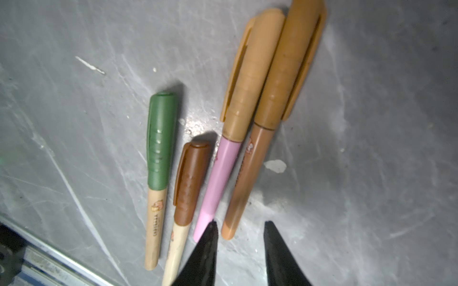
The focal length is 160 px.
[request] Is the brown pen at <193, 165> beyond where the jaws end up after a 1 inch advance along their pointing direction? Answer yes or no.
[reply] no
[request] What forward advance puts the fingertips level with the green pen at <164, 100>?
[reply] approximately 2.2 centimetres
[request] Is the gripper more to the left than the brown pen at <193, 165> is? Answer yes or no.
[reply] no
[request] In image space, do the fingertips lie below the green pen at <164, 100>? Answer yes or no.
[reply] yes
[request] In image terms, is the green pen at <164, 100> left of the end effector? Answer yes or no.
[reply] yes
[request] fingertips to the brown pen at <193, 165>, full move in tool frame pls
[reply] left 2.5 centimetres, up 3.3 centimetres, forward 1.5 centimetres
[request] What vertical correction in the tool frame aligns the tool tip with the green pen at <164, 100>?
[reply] up 6.6 centimetres
